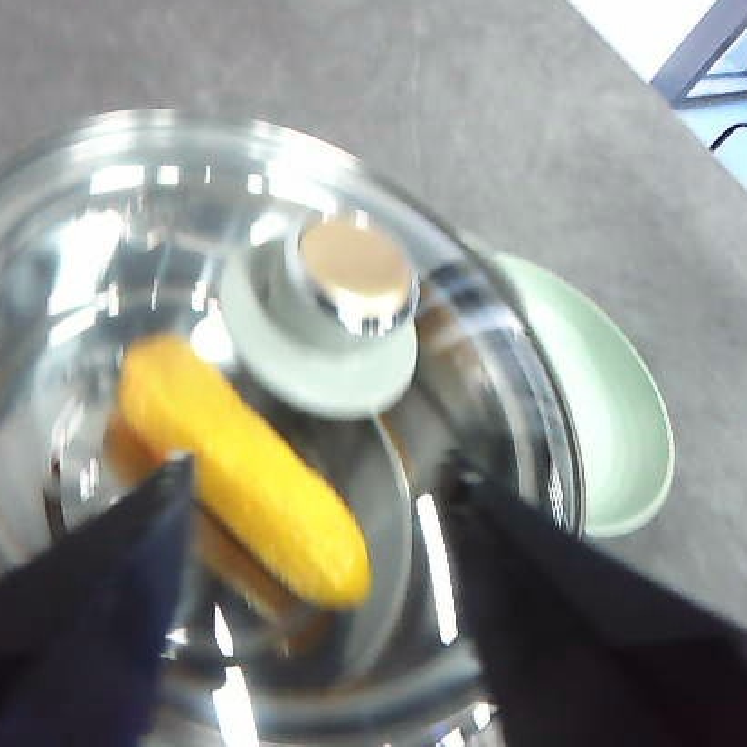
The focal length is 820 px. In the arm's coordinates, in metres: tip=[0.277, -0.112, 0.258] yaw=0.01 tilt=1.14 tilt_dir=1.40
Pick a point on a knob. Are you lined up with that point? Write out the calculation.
Knob: at (353, 281)
Going straight down, the gripper lands: below the image
Error right in the image ≈ 0.031 m
Error up in the image ≈ 0.104 m
Image right, in the arm's axes = (cos(yaw), sin(yaw)) = (cos(0.01), sin(0.01)) = (1.000, 0.010)
Image up, in the arm's axes = (-sin(yaw), cos(yaw)) = (-0.010, 1.000)
Move = error right × image right + error up × image up = 0.031 × (1.000, 0.010) + 0.104 × (-0.010, 1.000) = (0.030, 0.104) m
Target = tip + move = (0.277, -0.112) + (0.030, 0.104) = (0.307, -0.008) m
Distance to move = √(0.030² + 0.104²) = 0.108 m
Lined up (within 0.02 m)? 0.108 ≥ 0.02, so no
